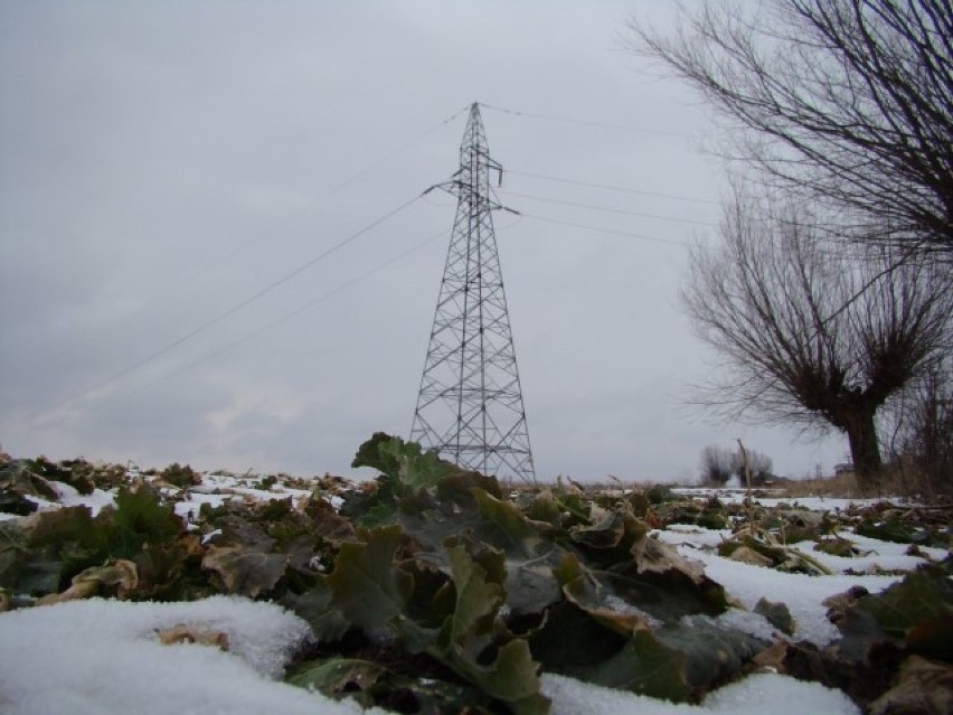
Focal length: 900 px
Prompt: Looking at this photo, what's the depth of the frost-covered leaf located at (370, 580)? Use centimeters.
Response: 61.5 cm

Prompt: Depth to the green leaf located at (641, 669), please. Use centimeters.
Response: 58.0 cm

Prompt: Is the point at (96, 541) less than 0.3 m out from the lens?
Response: no

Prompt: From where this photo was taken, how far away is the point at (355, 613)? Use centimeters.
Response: 61.4 cm

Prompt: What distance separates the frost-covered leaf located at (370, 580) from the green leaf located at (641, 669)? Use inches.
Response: 7.4 in

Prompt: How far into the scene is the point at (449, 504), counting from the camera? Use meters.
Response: 0.730 m

